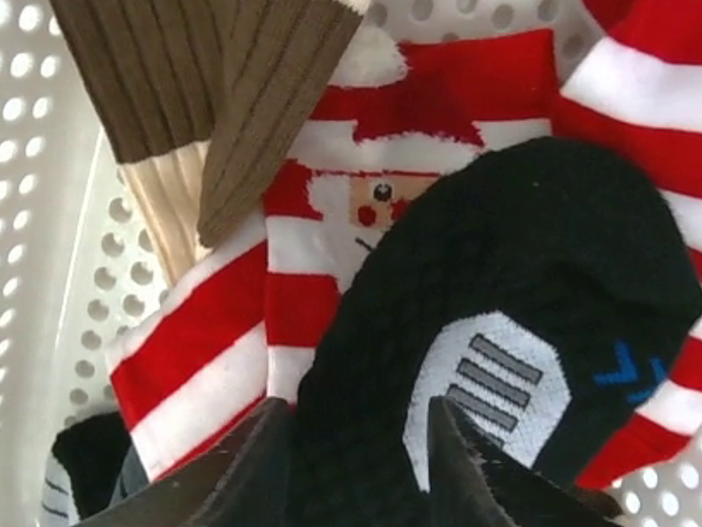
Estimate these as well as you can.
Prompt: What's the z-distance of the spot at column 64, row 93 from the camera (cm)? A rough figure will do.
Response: 19 cm

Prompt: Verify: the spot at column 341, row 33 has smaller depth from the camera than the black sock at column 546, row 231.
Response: Yes

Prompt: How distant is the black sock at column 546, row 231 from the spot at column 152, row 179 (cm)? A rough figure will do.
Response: 10 cm

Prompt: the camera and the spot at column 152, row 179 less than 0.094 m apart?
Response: No

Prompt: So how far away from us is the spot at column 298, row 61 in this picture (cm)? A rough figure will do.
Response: 13 cm

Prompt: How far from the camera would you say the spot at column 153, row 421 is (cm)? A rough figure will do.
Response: 17 cm

